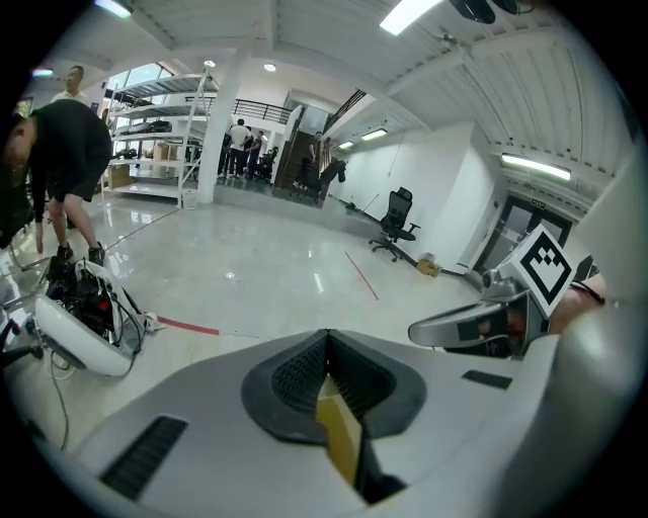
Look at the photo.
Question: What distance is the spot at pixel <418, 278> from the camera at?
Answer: About 200 centimeters.

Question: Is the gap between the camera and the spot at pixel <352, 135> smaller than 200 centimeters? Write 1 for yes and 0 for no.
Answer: 0

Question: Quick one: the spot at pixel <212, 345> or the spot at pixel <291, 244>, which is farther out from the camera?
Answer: That would be the spot at pixel <291, 244>.

